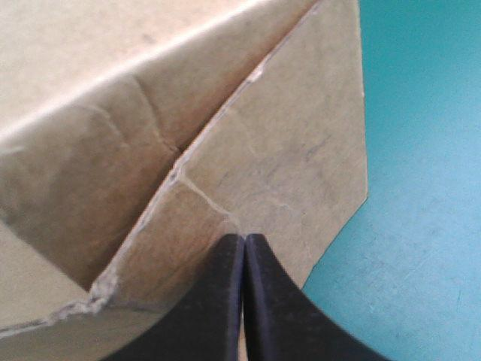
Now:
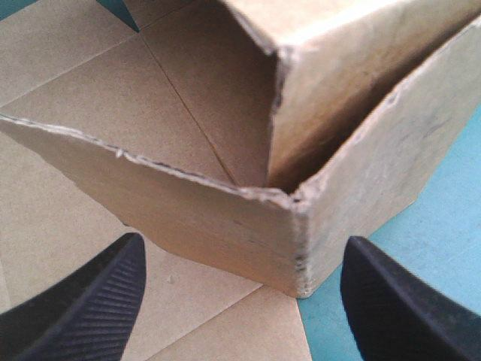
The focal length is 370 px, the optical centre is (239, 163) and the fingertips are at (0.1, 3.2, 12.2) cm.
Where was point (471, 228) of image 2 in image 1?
[427, 236]
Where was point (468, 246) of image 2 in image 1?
[424, 258]
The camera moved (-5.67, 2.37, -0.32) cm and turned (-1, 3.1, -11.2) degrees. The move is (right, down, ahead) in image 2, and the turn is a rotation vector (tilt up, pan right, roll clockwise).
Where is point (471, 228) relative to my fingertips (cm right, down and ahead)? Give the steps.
Match in image 1: (427, 236)
Lens distortion: small
With the camera's turn undone = (427, 236) rotated by (1, -3.1, 11.2) degrees = (385, 260)
Shift in x = 385 - 471 = -86 px
Pixels from centre = 385 - 239 = 146 px
Depth = (focal length * move right - pixels from centre * move ahead) / shift = (370 * (-5.67) - 146 * (-0.32)) / (-86) = (-2097.9 - (-46.72)) / (-86) = -2051.18 / (-86) = 23.9 cm
Right of the camera: about 14.8 cm
Down from the camera: about 4.1 cm
From the fingertips = (right, down, depth) - fingertips = (14.8, 4.1, 23.9) - (0.1, 3.2, 12.2) = (14.7, 0.9, 11.7) cm
Would the fingertips close on that exact spot? no
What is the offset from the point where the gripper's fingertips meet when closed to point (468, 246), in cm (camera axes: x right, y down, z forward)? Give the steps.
Match in image 1: (424, 258)
Lens distortion: small
With the camera's turn undone = (424, 258) rotated by (1, -3.1, 11.2) degrees = (378, 280)
Shift in x = 378 - 468 = -90 px
Pixels from centre = 378 - 239 = 139 px
Depth = (focal length * move right - pixels from centre * move ahead) / shift = (370 * (-5.67) - 139 * (-0.32)) / (-90) = (-2097.9 - (-44.48)) / (-90) = -2053.42 / (-90) = 22.8 cm
Right of the camera: about 13.9 cm
Down from the camera: about 5.1 cm
From the fingertips = (right, down, depth) - fingertips = (13.9, 5.1, 22.8) - (0.1, 3.2, 12.2) = (13.8, 1.9, 10.6) cm
Would the fingertips close on that exact spot? no
